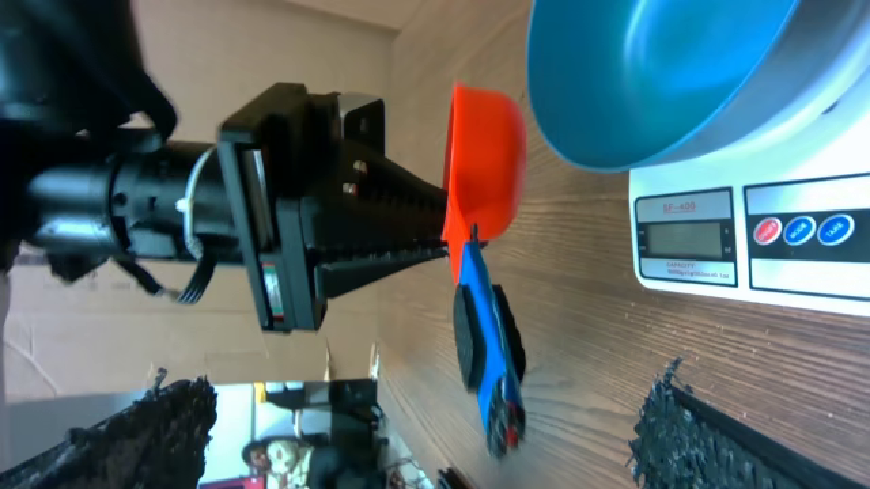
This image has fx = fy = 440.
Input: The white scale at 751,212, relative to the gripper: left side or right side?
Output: Right.
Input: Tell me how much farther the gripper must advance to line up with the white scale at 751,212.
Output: Roughly 14.7 centimeters.
